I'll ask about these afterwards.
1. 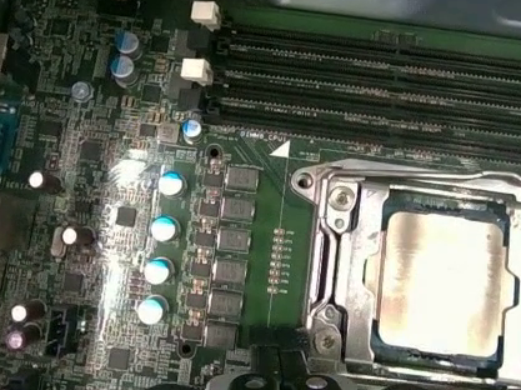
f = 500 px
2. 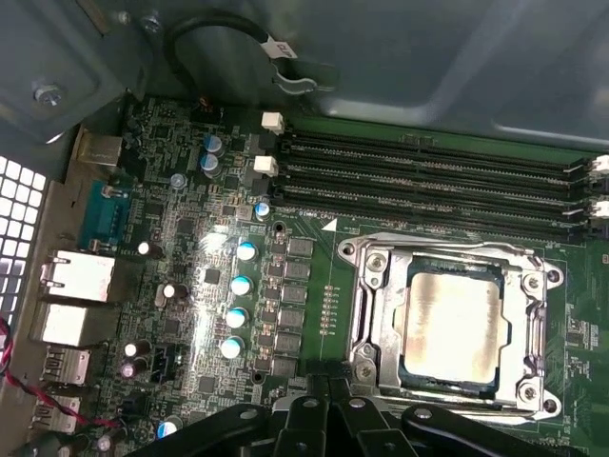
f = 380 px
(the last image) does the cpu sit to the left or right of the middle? right
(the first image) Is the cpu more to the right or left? right
